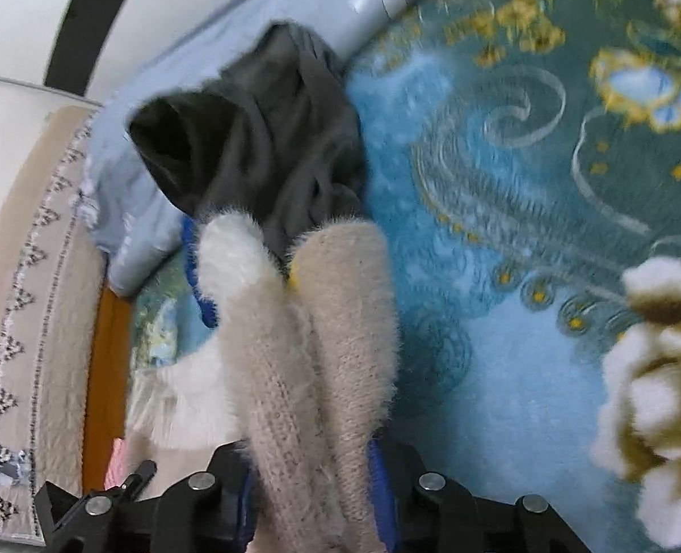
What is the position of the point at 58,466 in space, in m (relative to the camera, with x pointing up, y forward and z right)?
(-0.484, 0.594, -0.749)

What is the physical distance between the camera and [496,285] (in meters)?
0.21

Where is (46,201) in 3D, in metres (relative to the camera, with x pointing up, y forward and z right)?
(0.313, 0.889, -1.019)

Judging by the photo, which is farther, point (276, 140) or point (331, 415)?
point (276, 140)

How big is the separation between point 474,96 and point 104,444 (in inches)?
43.43

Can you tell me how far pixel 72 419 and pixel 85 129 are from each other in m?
1.18

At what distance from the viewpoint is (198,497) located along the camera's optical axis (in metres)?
0.06

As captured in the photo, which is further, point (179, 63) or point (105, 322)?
point (105, 322)

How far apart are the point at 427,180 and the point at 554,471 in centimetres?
22.8

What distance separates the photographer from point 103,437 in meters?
0.74

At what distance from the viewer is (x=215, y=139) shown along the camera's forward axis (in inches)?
13.06

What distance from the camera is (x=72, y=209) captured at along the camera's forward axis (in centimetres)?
93.7

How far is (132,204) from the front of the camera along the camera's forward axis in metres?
0.84

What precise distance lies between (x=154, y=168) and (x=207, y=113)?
0.10 metres

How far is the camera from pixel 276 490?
3.28 inches

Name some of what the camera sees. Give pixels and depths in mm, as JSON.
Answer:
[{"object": "beige floor mat", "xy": [33, 321], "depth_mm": 718}, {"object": "grey garment", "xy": [260, 134], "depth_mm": 327}]

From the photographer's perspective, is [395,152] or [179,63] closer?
[395,152]

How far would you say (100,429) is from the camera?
0.74 metres
